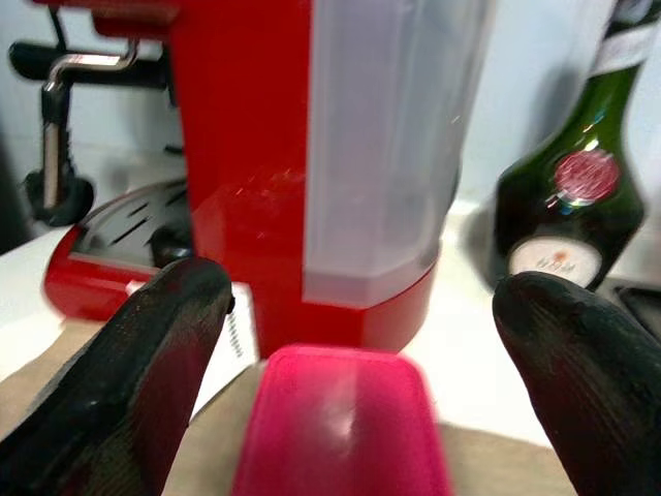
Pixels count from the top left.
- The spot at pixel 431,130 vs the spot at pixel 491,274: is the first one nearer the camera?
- yes
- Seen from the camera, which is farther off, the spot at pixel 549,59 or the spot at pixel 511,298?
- The spot at pixel 549,59 is further away.
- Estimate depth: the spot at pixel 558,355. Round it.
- I'd estimate 3 inches.
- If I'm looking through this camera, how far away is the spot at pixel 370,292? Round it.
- Approximately 9 inches.
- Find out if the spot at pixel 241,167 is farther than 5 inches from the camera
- yes
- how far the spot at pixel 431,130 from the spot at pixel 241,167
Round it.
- Roughly 4 inches.
